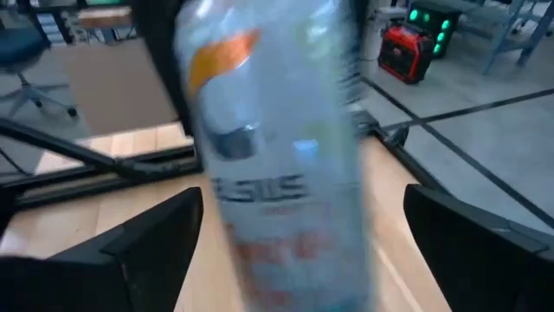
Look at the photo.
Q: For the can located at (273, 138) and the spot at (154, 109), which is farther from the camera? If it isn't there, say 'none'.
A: spot at (154, 109)
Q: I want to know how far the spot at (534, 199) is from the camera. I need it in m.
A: 1.55
